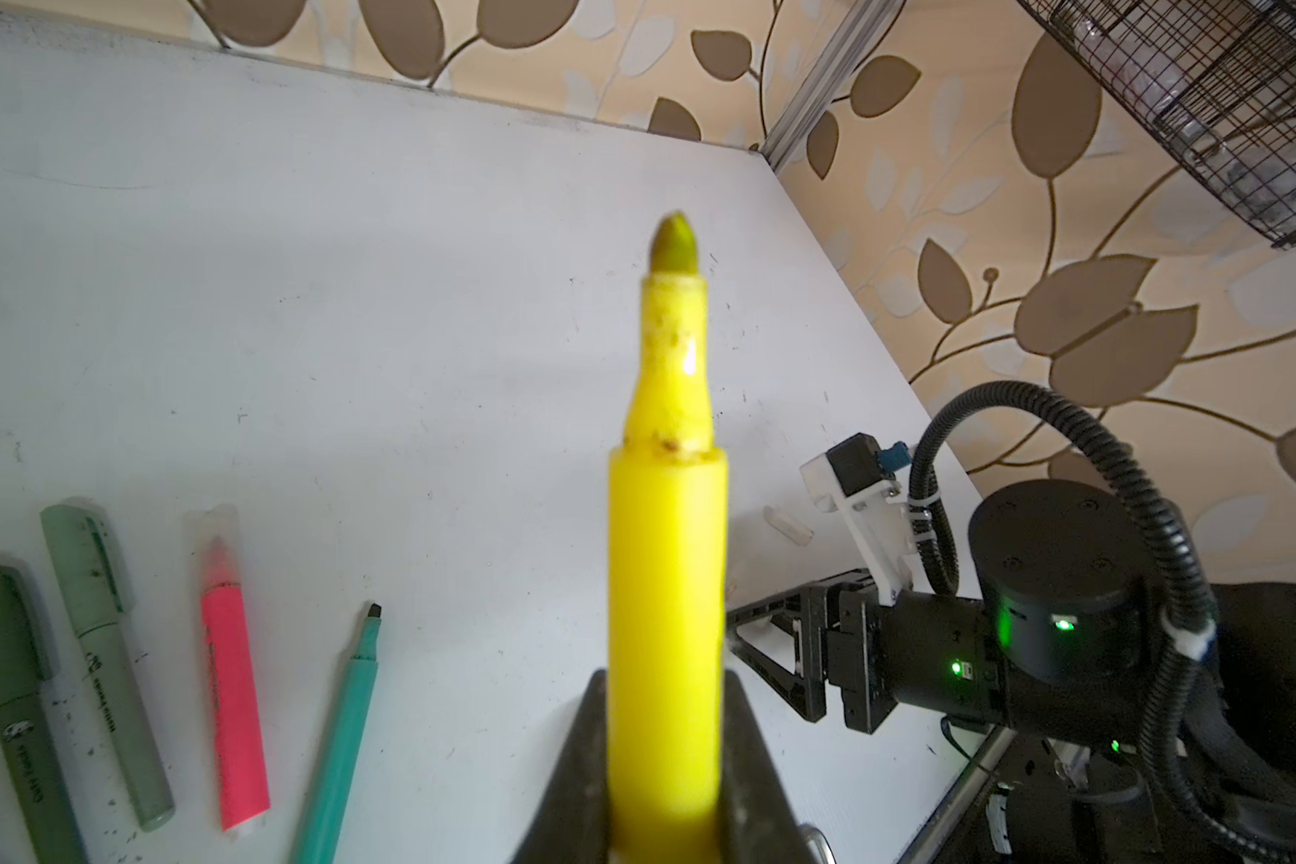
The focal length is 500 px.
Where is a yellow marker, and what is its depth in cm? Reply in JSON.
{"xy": [668, 464], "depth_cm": 5.7}
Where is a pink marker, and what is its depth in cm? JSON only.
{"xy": [221, 604], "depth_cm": 23.1}
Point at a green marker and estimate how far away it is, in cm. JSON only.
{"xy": [72, 526], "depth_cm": 22.2}
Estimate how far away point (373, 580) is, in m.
0.273
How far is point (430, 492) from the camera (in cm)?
30.9
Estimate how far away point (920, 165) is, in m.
0.660
